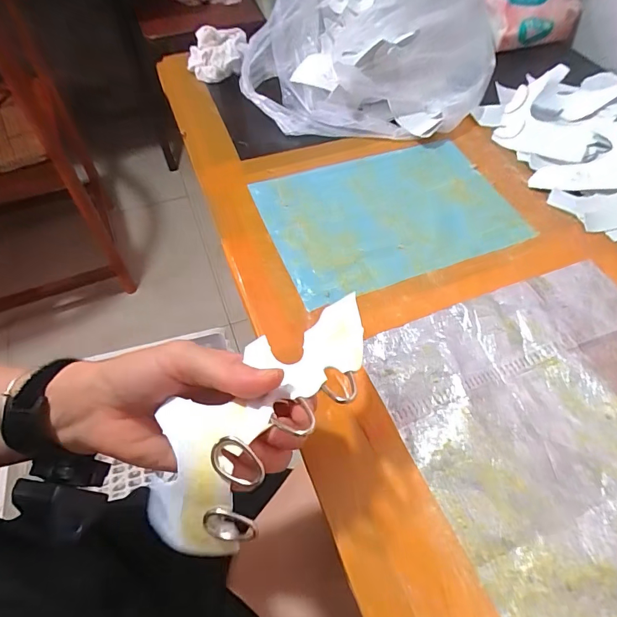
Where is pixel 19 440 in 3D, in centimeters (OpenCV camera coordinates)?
(-18.0, 8.3, 26.3)

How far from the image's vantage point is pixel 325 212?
0.42 meters

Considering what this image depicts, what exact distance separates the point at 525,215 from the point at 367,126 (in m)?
0.21

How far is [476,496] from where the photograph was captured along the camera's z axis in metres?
0.27

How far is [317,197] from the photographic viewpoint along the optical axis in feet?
1.44

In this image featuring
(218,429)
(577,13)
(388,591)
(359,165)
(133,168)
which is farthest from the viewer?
(133,168)

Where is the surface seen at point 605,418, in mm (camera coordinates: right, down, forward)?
(213, 79, 303)

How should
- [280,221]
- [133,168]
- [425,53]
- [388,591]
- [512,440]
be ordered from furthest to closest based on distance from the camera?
[133,168]
[425,53]
[280,221]
[512,440]
[388,591]

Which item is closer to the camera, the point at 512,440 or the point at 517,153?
the point at 512,440

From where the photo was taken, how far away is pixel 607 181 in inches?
17.27

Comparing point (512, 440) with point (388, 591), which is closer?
point (388, 591)

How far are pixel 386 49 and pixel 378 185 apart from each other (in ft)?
0.60

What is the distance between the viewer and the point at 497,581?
24.8 cm

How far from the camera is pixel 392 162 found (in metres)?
0.48

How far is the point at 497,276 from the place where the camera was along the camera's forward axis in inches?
14.94

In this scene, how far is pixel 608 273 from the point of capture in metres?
0.39

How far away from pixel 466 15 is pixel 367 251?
0.43 meters

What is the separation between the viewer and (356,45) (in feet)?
1.65

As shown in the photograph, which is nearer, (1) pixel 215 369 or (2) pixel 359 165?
(1) pixel 215 369

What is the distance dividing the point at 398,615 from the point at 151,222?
152.5 centimetres

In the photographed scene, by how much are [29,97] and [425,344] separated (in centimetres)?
84.8

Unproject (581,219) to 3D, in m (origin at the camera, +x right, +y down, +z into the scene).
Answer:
(0.276, -0.089, 0.426)

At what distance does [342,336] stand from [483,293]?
184 mm
